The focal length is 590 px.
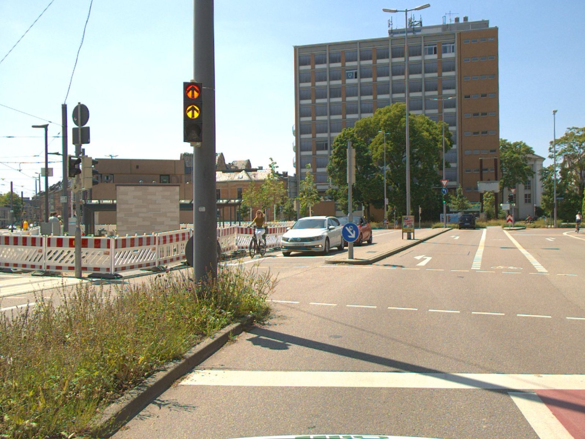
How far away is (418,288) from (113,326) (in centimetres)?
859

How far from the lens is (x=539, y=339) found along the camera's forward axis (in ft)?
24.4

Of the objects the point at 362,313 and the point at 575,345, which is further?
the point at 362,313

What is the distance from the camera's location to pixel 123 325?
537 cm

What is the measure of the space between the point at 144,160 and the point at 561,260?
50.4m

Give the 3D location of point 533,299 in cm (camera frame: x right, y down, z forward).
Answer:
(453, 142, 1096)

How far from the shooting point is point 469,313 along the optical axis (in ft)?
30.9

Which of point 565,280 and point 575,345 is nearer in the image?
point 575,345

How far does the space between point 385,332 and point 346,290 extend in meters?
4.46

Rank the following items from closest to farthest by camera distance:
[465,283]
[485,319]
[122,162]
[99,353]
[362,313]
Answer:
[99,353]
[485,319]
[362,313]
[465,283]
[122,162]

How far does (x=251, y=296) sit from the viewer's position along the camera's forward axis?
9.31m

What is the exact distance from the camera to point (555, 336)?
764cm

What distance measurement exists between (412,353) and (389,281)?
23.4 ft

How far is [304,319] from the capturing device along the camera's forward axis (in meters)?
8.77

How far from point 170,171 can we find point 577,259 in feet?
162

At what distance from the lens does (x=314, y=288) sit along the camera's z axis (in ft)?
41.9

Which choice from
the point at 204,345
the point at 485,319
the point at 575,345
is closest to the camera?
the point at 204,345

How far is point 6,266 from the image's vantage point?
1790cm

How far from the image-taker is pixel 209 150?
28.0 ft

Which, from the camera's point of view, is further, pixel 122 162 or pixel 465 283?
pixel 122 162

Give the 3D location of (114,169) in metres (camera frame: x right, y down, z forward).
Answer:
(-18.53, -5.01, 62.26)

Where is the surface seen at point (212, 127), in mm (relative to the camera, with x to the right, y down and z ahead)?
(-1144, -1265, 8547)

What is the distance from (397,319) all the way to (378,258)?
10369 mm
